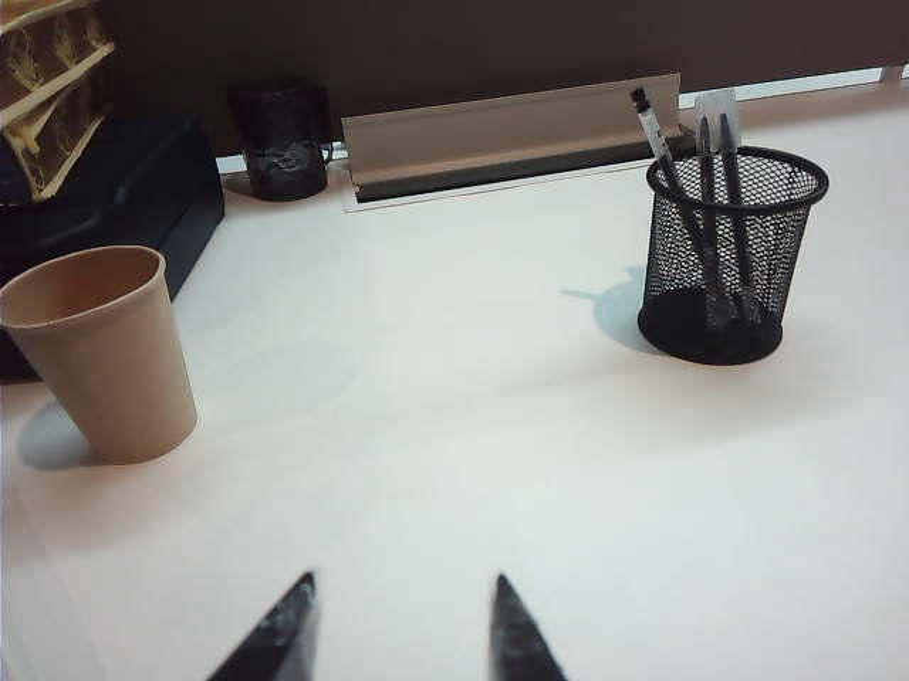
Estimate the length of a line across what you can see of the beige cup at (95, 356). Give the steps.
Physical span ≈ 10.9 cm
Endpoints: (74, 252), (117, 461)
Span in pixels = √((117 − 74)² + (461 − 252)²) = 213 px
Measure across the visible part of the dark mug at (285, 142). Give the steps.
Physical span ≈ 11.0 cm
Endpoints: (273, 79), (297, 197)
Span in pixels = √((297 − 273)² + (197 − 79)²) = 120 px
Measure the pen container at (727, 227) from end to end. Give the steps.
Physical span ≈ 12.5 cm
Endpoints: (726, 363), (739, 149)
Span in pixels = √((739 − 726)² + (363 − 149)²) = 214 px
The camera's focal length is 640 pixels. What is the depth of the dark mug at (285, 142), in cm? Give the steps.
Distance = focal length × physical span / span in pixels = 640 × 11.0 / 120 = 58.7 cm
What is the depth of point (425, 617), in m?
0.251
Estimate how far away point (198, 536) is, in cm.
29.2
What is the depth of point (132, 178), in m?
0.436
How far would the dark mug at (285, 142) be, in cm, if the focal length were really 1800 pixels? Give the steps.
Distance = focal length × physical span / span in pixels = 1800 × 11.0 / 120 = 165.0 cm
